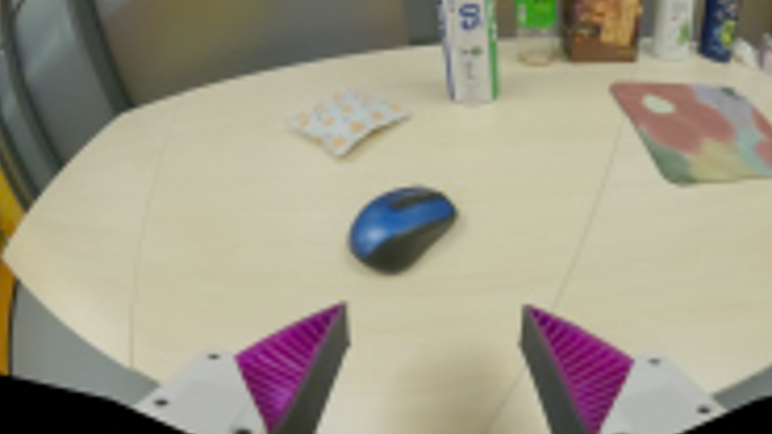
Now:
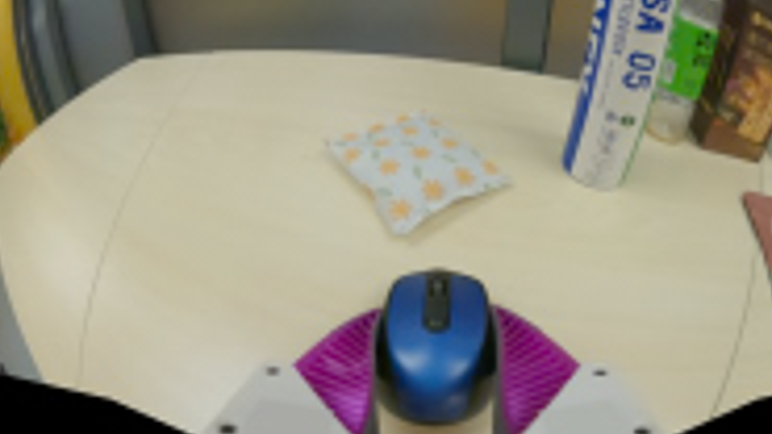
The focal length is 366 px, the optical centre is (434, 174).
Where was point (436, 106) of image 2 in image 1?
[359, 84]
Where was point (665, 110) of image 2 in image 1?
[533, 43]
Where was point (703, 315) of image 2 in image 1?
[564, 162]
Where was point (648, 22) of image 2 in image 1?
out of view
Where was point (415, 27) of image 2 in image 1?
[340, 34]
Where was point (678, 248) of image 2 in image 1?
[540, 127]
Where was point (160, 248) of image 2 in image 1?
[186, 215]
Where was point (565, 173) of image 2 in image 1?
[451, 101]
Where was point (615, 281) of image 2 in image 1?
[487, 153]
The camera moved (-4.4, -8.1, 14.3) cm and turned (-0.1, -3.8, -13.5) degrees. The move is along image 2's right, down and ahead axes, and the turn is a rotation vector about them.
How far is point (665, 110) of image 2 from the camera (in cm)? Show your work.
Match in image 1: (533, 43)
Lens distortion: too large to triangulate
Depth by eye ≈ 34.1 cm
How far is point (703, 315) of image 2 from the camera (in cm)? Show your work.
Match in image 1: (564, 162)
Lens distortion: too large to triangulate
Depth by eye ≈ 19.6 cm
